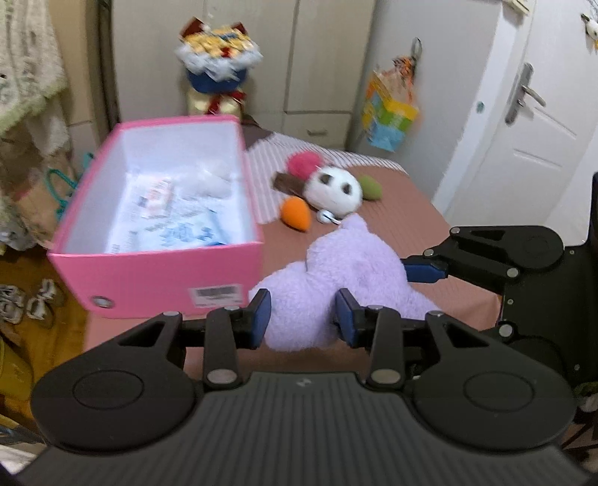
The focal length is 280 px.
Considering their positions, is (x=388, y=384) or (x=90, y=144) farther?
(x=90, y=144)

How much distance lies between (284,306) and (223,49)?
2.649ft

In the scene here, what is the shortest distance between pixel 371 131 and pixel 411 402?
99.4 centimetres

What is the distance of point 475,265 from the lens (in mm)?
153

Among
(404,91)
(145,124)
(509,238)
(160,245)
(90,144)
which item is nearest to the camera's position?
(509,238)

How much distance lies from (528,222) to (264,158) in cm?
137.1

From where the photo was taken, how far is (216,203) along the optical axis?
42.0 centimetres

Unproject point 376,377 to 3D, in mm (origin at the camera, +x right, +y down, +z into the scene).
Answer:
(18, 36, 59)

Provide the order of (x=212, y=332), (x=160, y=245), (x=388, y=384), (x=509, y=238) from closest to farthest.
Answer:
(x=388, y=384)
(x=212, y=332)
(x=509, y=238)
(x=160, y=245)

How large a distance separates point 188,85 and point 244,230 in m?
0.878

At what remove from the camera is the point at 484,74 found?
1.811 ft

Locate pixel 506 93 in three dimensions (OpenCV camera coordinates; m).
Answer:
(0.618, -0.414, 0.594)

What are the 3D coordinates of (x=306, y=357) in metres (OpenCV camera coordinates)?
(0.005, 0.133, 0.271)

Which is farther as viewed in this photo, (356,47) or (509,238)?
(356,47)

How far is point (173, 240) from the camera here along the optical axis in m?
0.330

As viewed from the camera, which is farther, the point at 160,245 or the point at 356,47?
the point at 356,47

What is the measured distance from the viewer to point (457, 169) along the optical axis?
77.5 centimetres

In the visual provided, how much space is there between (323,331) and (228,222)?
11.13 inches

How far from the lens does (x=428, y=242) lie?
0.436 m

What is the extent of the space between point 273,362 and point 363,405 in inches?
9.32

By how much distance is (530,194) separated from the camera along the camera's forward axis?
0.940m

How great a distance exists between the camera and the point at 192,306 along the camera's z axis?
27.0cm

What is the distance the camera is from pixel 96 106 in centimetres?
90.2
